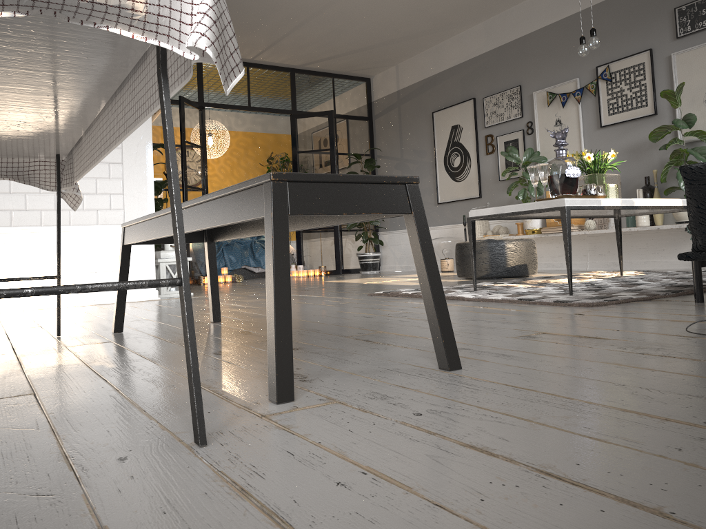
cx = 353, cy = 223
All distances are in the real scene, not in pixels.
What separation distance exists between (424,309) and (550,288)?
3.58ft

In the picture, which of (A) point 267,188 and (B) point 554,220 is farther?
(B) point 554,220

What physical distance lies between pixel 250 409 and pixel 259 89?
7.74m

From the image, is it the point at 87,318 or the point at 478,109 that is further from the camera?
the point at 478,109

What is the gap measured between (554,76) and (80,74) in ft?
19.2

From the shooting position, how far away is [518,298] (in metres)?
2.99

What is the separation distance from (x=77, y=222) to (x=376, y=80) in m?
5.78

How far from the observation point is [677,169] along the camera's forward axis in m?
5.00

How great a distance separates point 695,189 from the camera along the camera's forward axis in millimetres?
2487

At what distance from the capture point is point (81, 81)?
151cm

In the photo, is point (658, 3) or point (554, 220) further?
point (554, 220)

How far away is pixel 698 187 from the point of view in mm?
2476

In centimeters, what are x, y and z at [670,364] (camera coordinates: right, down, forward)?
(70, 31, 134)

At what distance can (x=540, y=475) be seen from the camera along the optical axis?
73 centimetres

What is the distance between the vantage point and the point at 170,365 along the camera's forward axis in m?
1.67

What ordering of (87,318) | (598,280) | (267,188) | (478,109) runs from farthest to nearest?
(478,109), (598,280), (87,318), (267,188)

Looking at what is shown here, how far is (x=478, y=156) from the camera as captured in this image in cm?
744

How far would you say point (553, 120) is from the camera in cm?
646

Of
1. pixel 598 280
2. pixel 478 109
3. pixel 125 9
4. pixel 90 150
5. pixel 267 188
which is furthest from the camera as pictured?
pixel 478 109

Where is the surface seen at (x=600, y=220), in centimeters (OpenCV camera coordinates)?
(239, -3, 591)

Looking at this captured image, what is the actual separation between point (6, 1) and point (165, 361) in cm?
112

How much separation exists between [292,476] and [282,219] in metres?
0.58

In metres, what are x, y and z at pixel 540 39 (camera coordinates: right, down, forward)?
(2.04, -1.99, 6.61)
